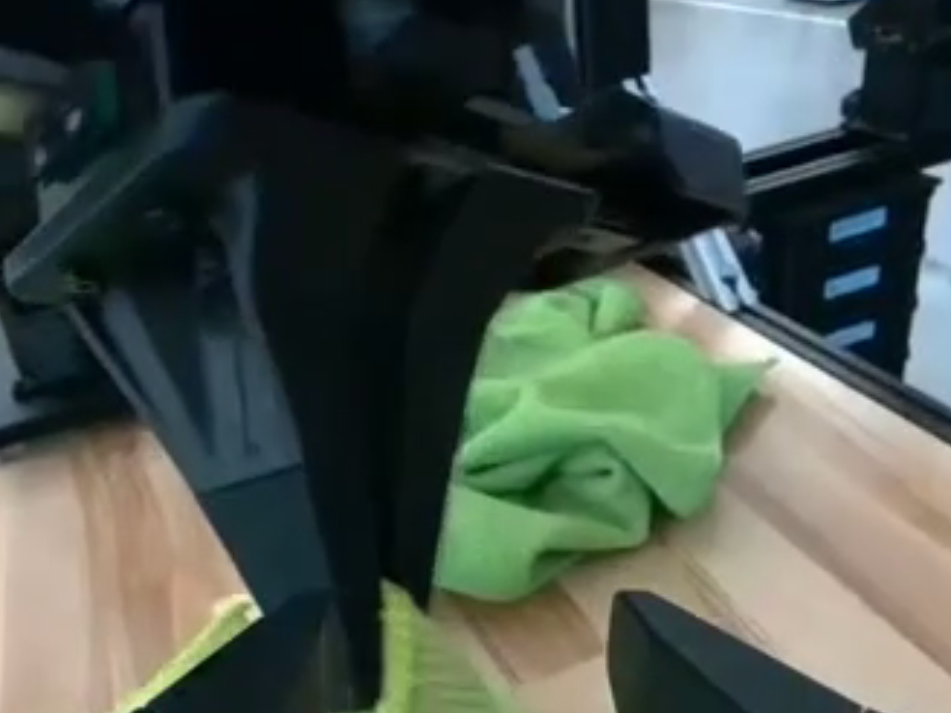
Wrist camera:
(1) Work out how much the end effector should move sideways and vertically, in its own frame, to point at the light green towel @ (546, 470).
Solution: 1.9in right; 2.9in down
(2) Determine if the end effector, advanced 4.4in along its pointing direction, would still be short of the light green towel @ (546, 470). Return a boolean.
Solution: True
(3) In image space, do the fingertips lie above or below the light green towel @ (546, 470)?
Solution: Below
